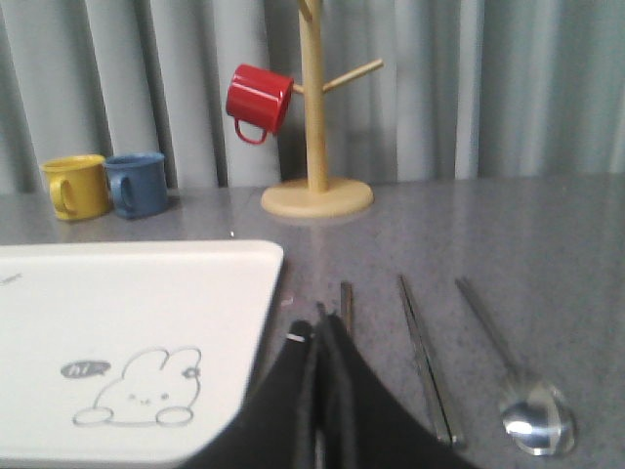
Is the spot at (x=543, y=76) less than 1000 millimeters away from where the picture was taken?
Yes.
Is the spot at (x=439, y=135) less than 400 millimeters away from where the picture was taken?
No.
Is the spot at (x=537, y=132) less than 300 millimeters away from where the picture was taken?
No.
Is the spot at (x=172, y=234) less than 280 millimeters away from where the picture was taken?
No.
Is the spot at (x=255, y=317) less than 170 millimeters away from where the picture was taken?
No.
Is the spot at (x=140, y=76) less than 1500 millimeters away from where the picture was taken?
Yes.
